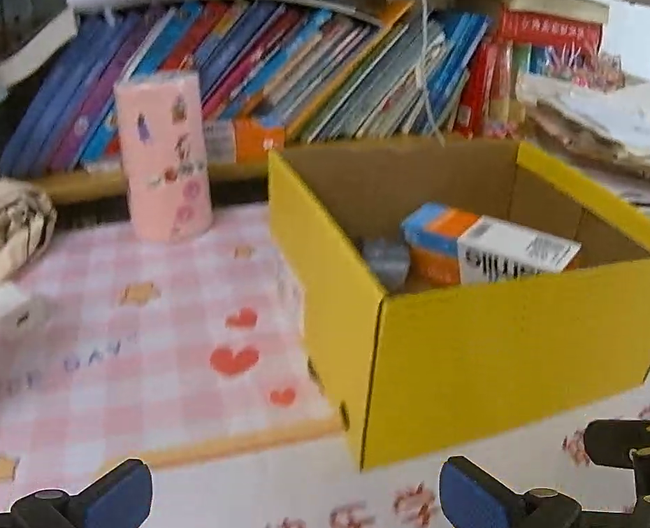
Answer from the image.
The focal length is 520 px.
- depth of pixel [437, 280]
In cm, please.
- The depth is 44.0 cm.
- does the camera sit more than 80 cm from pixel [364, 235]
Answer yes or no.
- No.
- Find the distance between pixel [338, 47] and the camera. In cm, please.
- That's 63.5 cm.
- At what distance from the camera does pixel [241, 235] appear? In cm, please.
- Its depth is about 53.6 cm.
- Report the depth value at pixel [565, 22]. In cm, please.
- Roughly 69.6 cm.
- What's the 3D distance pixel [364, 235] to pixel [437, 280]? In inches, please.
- Roughly 2.9 in in a straight line.
